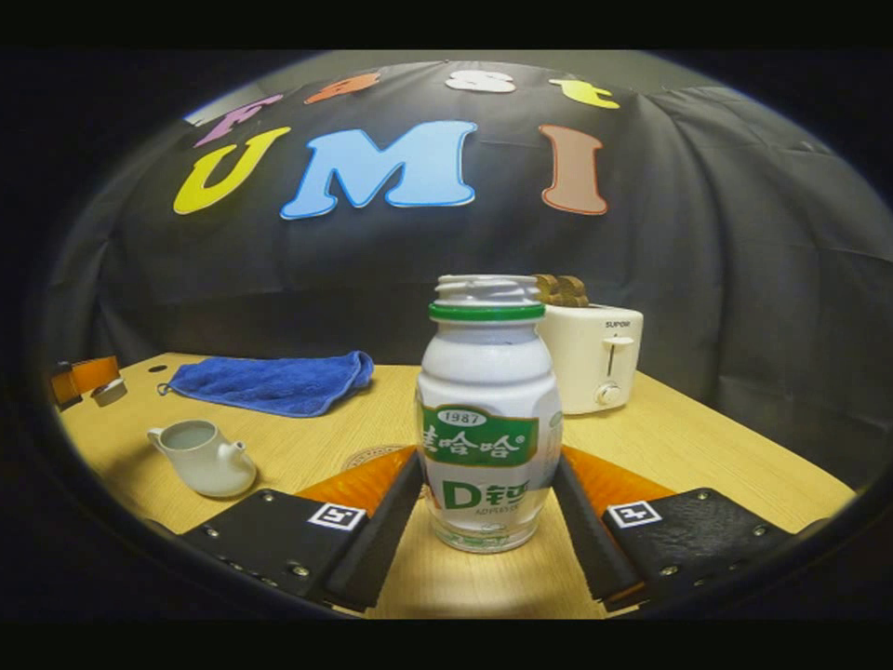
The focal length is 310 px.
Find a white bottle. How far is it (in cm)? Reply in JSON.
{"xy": [487, 396], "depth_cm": 9.9}
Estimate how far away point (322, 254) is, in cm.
48.0
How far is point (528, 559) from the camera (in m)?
0.135
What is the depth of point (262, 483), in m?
0.190
